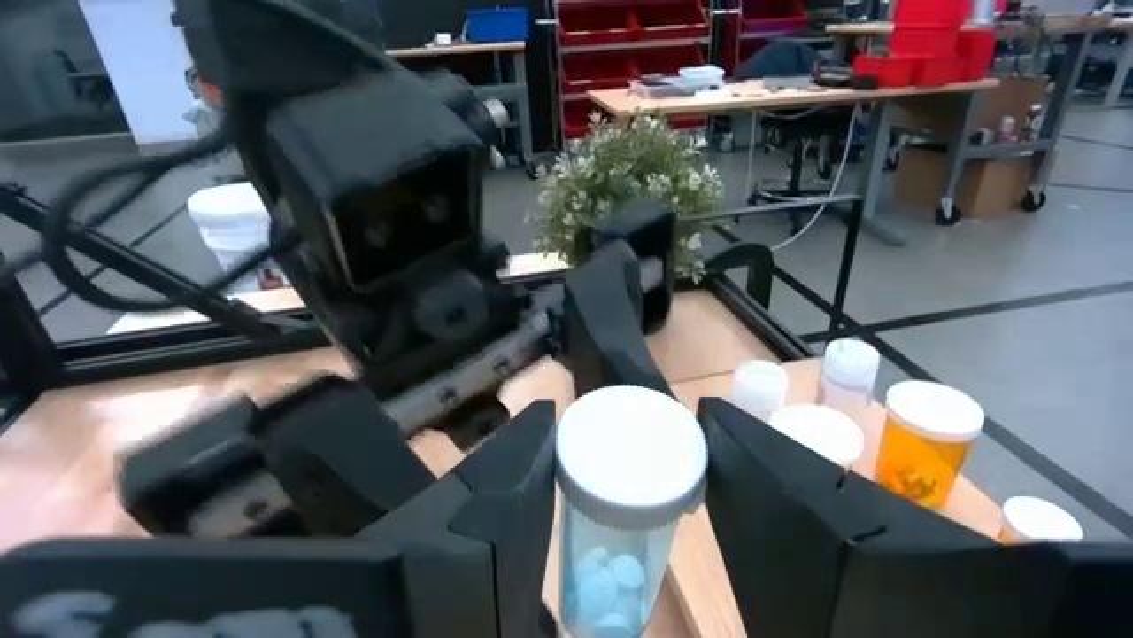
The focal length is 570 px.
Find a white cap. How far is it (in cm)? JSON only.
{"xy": [631, 449], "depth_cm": 9.8}
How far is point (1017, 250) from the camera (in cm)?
265.0
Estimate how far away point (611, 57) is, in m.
3.592
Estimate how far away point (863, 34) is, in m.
2.933
